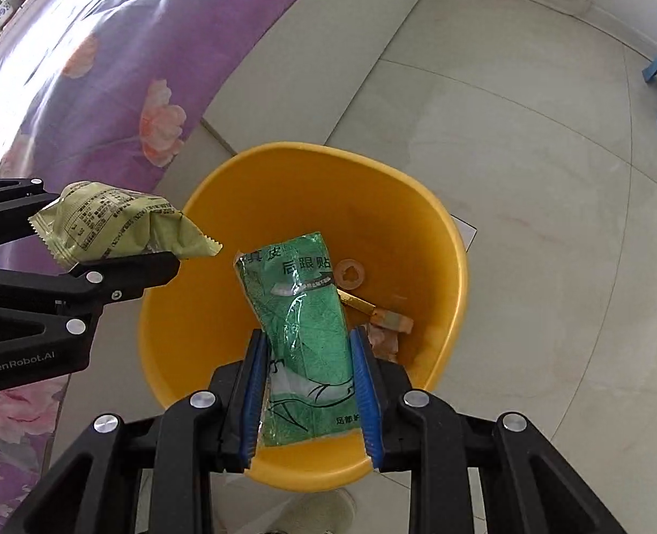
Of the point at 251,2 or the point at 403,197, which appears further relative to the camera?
the point at 251,2

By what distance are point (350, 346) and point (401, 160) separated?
0.558 metres

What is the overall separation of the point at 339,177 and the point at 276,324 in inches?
5.74

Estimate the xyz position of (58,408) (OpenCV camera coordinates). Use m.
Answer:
(-0.317, 0.175, 0.266)

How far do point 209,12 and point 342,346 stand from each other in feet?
1.029

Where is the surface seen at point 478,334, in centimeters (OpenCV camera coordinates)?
(25.2, 11.5, 50.6)

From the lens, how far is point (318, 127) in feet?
1.972

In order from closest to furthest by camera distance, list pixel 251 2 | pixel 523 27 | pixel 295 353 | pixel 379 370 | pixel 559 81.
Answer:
pixel 379 370 → pixel 295 353 → pixel 251 2 → pixel 559 81 → pixel 523 27

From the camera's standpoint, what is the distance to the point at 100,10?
0.688 ft

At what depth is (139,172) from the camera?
24.9 centimetres

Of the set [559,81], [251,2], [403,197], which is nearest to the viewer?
[403,197]

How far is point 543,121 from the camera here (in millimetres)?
549

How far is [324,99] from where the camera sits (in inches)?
22.47

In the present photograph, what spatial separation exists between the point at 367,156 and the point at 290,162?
0.429 metres

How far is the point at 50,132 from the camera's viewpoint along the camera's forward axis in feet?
0.600

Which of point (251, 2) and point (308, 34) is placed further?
point (308, 34)

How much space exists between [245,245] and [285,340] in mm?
204

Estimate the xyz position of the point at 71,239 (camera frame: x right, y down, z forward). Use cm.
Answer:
(-10.6, -1.0, 10.6)

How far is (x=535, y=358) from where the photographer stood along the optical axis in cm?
46.9

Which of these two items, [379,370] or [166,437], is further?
[379,370]

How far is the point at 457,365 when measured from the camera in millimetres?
504

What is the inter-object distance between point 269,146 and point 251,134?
261 millimetres

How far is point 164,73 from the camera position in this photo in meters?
0.227
